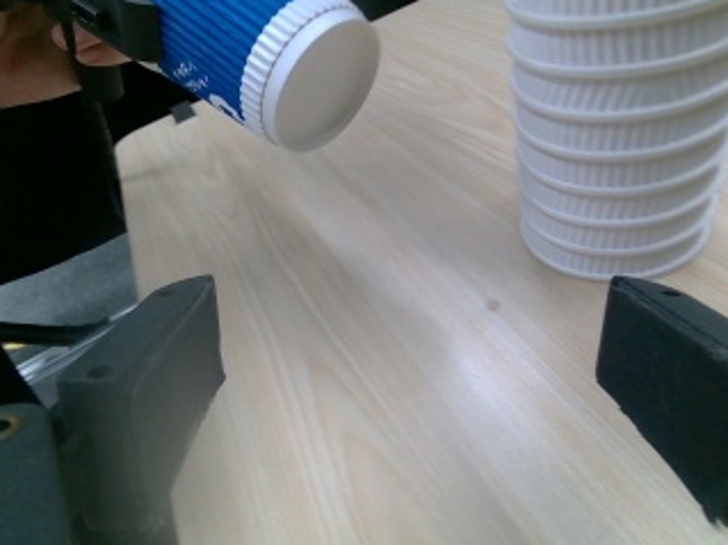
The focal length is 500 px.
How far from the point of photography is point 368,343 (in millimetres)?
216

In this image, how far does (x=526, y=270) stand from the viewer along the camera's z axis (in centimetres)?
22.2

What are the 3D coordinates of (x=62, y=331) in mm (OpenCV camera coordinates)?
(-816, 161, 1336)

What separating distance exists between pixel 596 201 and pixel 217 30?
0.148 m

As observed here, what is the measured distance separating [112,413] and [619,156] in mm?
166

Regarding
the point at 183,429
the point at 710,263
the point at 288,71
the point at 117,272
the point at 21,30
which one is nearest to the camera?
the point at 183,429

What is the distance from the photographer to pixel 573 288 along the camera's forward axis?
0.208 metres

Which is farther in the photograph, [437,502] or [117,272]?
[117,272]

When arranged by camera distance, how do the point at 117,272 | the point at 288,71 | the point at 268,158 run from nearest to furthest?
the point at 288,71 < the point at 268,158 < the point at 117,272

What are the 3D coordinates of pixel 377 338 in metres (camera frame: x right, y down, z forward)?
(0.006, 0.029, 0.216)

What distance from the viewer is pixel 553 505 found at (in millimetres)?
151

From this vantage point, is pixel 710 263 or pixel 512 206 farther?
pixel 512 206

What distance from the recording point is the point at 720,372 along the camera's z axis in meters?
0.067

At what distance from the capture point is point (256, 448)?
193mm

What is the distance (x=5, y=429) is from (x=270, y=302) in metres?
0.192

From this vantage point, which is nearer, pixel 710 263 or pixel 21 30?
pixel 710 263

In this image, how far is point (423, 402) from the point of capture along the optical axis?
18.8 cm

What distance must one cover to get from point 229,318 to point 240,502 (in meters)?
0.098

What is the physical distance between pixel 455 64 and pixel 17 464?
40.8 centimetres

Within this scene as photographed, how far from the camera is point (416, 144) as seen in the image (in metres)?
0.326

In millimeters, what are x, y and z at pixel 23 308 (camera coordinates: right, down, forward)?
(-1081, 116, 1567)

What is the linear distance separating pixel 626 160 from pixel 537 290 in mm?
66

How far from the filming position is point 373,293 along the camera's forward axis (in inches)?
9.36
